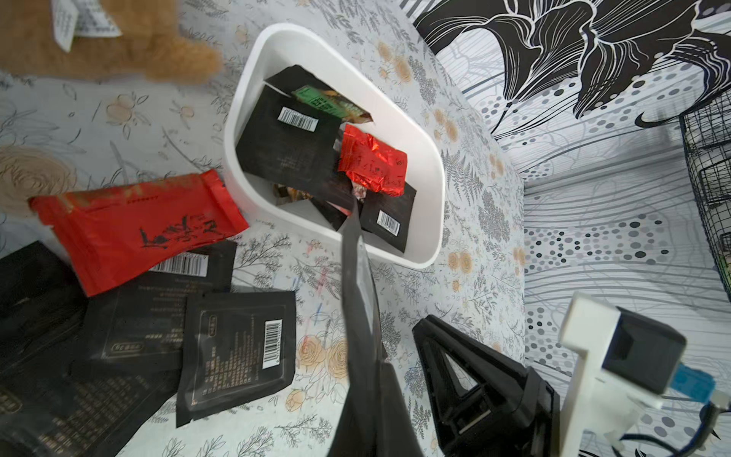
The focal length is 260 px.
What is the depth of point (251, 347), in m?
0.202
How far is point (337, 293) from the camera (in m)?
0.280
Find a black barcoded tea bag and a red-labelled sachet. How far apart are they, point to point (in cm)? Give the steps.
Black barcoded tea bag: pixel (240, 341), depth ~ 19.7 cm
Red-labelled sachet: pixel (374, 164), depth ~ 27.9 cm
Difference in the image plane ~ 18.0 cm
Depth difference = 27.9 - 19.7 = 8.2 cm
Straight-line distance = sqrt(difference in the image plane**2 + depth difference**2) = sqrt(18.0**2 + 8.2**2) = 19.8 cm
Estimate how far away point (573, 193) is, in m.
0.690
